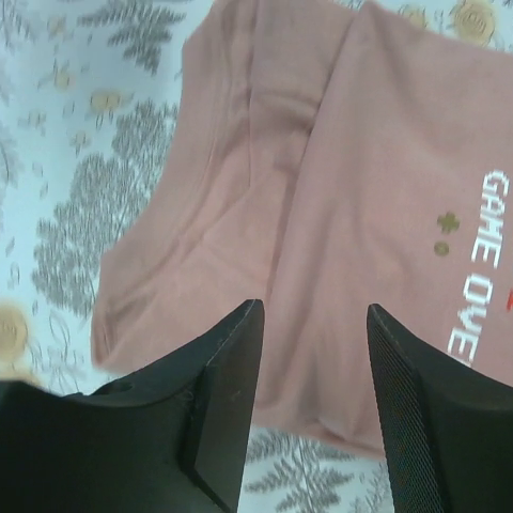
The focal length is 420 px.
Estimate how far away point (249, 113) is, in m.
0.245
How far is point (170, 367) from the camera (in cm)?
8.7
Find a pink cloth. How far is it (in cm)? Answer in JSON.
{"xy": [446, 195], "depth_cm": 21.7}
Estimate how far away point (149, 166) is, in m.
0.240
